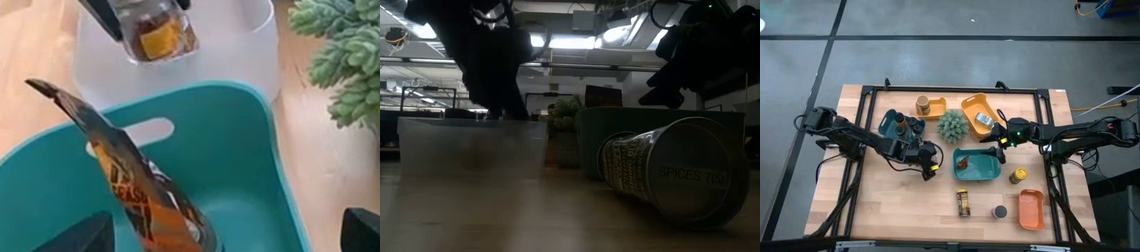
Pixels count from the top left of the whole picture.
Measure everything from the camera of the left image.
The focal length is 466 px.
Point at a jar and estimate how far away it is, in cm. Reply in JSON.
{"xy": [142, 23], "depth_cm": 28.0}
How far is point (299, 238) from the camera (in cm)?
18.1
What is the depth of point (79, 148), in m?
0.243
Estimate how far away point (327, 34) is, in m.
0.208
